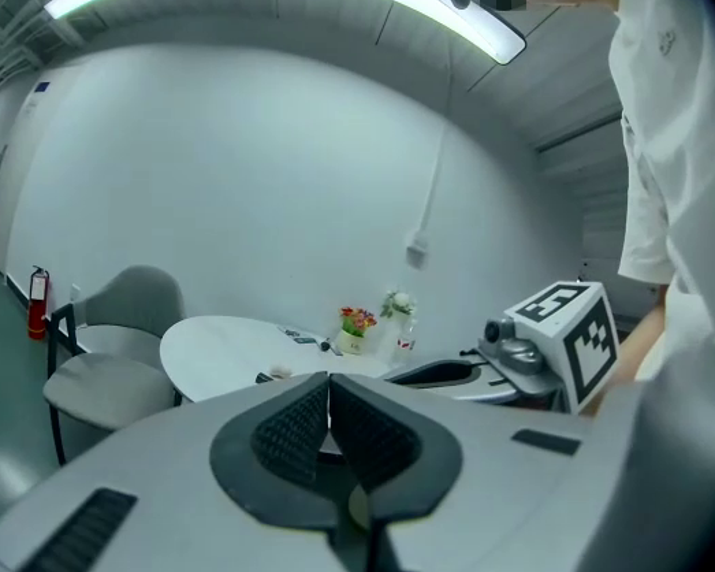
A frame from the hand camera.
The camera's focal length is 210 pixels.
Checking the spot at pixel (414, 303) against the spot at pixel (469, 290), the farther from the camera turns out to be the spot at pixel (469, 290).
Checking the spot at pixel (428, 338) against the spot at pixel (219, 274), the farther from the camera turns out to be the spot at pixel (428, 338).
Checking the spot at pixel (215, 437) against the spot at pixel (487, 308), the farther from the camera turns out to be the spot at pixel (487, 308).
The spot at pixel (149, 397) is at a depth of 447 mm.
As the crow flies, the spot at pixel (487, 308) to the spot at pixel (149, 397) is 1728 mm.
